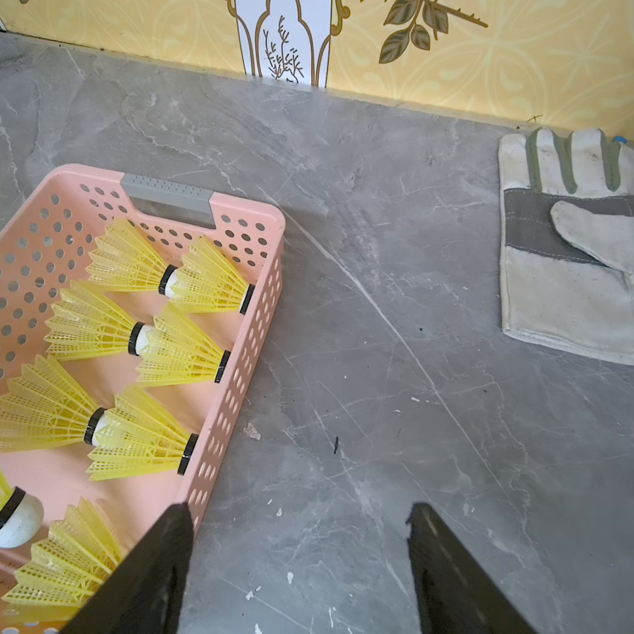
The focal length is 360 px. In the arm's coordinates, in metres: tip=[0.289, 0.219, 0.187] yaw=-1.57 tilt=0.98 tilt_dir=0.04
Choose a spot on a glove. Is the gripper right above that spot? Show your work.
Glove: pixel (569, 263)
Going straight down, the gripper lands at: (307, 530)
Gap right in the image ~ 0.251 m
Gap up in the image ~ 0.209 m
Image right, in the arm's axes = (cos(yaw), sin(yaw)) = (cos(-1.57), sin(-1.57)) = (0.001, -1.000)
Image up, in the arm's axes = (-sin(yaw), cos(yaw)) = (1.000, 0.001)
Move = gap right * image right + gap up * image up = 0.251 * (0.001, -1.000) + 0.209 * (1.000, 0.001) = (0.209, -0.251) m
Target = tip + move = (0.289, 0.219) + (0.209, -0.251) = (0.498, -0.032) m
Length of the move = sqrt(0.209**2 + (-0.251)**2) = 0.327 m
Lined up (within 0.02 m)? 0.327 >= 0.02, so no
